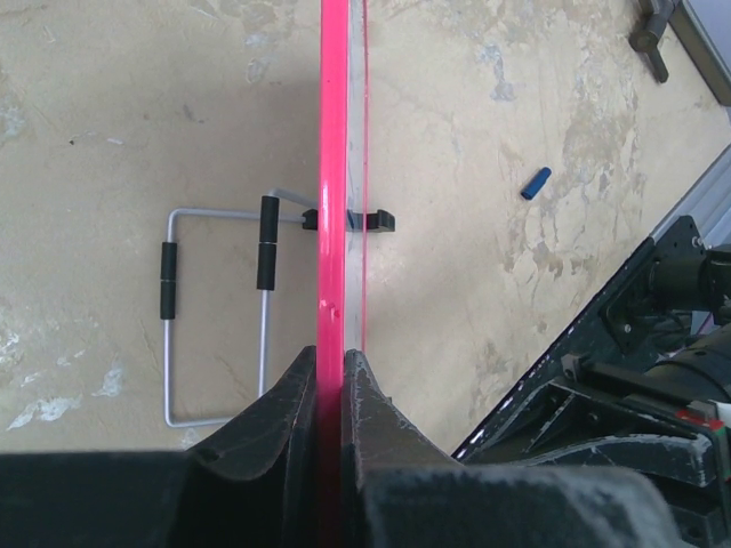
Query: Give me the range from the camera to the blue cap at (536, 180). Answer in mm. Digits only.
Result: 495
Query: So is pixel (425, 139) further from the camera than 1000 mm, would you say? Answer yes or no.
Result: no
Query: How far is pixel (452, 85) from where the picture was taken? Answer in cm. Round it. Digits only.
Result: 45
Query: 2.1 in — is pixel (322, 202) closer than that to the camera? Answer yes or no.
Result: no
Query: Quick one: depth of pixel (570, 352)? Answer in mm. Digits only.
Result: 525
